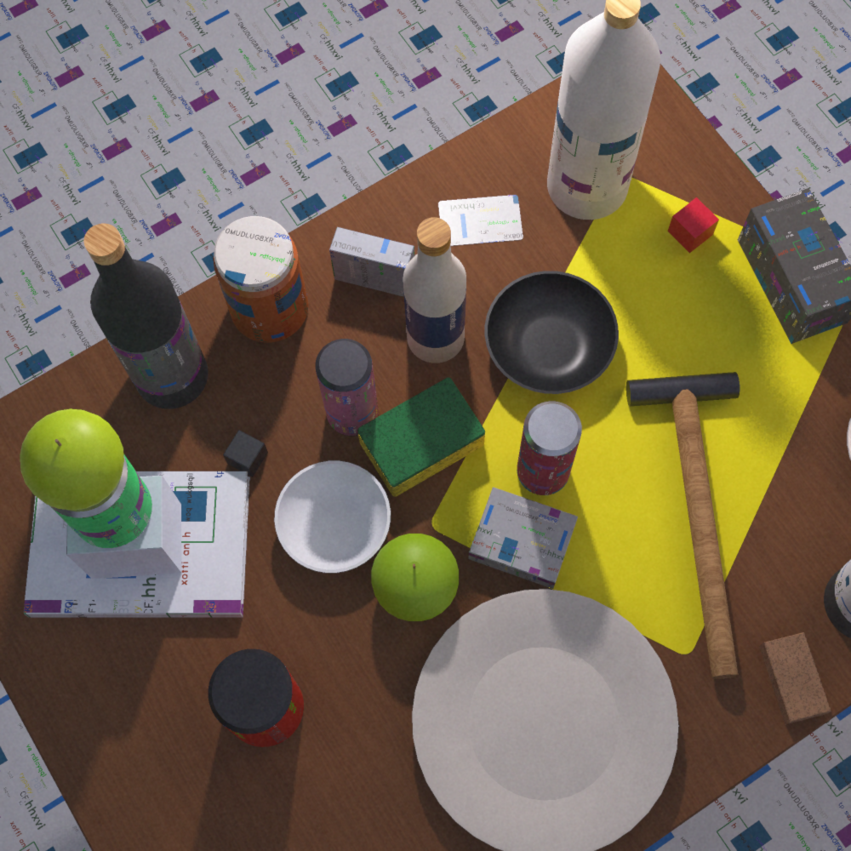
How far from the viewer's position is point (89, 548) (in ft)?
4.023

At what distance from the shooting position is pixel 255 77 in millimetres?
2458

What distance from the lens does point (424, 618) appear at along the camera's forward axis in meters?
1.272

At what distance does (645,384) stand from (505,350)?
146mm

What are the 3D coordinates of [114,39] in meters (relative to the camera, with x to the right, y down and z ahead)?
(-0.569, -0.706, 2.489)

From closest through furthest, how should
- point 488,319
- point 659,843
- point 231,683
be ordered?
1. point 231,683
2. point 488,319
3. point 659,843

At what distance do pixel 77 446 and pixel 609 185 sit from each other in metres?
0.624

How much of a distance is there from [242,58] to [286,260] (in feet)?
4.254

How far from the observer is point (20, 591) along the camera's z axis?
1.331 m

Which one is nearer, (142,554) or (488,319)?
(142,554)

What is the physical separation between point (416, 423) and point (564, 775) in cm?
36.3

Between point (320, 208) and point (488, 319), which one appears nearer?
point (488, 319)

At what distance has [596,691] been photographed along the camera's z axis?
1.287 meters

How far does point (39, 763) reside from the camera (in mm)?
2058

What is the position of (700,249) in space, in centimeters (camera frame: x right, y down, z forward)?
(29.2, -18.6, 144.4)

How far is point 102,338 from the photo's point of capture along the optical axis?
2.291m

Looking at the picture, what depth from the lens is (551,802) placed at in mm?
1252
